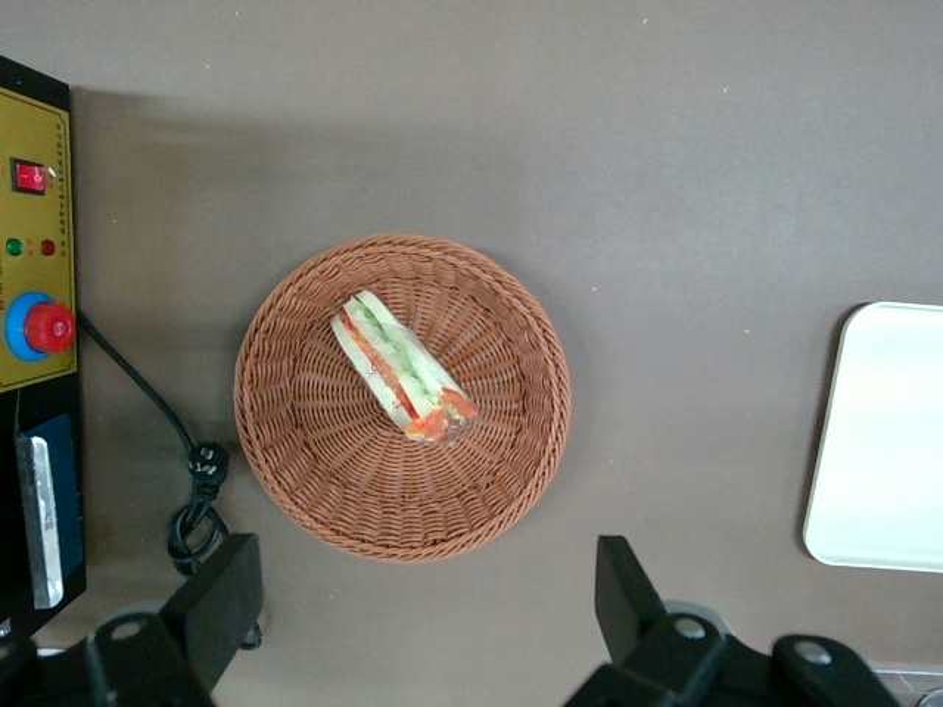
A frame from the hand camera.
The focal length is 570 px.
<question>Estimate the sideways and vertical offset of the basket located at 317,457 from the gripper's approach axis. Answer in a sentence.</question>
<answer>The gripper should go 138 mm left and 103 mm down.</answer>
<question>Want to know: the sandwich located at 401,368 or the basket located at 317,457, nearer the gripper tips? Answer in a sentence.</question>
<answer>It's the sandwich that's closer.</answer>
